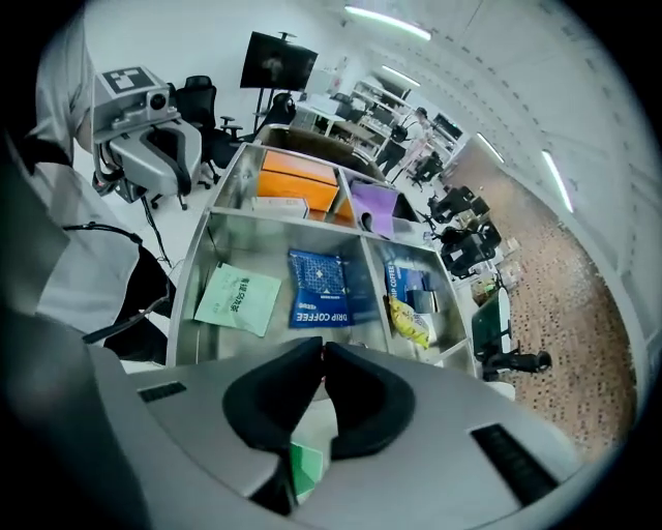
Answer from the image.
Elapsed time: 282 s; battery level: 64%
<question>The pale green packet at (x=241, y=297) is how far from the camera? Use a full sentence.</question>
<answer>In camera coordinates, the pale green packet at (x=241, y=297) has a depth of 19.5 cm.</answer>
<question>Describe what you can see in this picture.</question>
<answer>A gripper with black jaws is in front of a divided bin holding colourful packets, in a bright room with office chairs, a screen and people.</answer>
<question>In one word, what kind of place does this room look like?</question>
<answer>Office</answer>
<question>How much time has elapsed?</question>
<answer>282 seconds</answer>
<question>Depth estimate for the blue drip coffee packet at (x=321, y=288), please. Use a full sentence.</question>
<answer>Along the camera's viewing axis, the blue drip coffee packet at (x=321, y=288) is 24.5 cm out.</answer>
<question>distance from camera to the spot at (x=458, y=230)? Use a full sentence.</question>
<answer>The distance between the camera and the spot at (x=458, y=230) comes out to 168.2 cm.</answer>
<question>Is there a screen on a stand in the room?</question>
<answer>Yes, there is.</answer>
